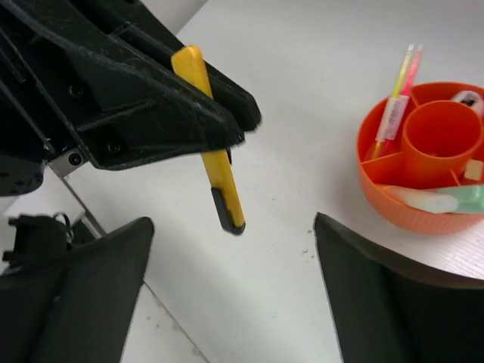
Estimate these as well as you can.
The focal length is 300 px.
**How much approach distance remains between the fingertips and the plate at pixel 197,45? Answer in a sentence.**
I don't see any plate in this image.

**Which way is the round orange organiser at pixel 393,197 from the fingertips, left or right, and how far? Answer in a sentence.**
That's 150 millimeters right.

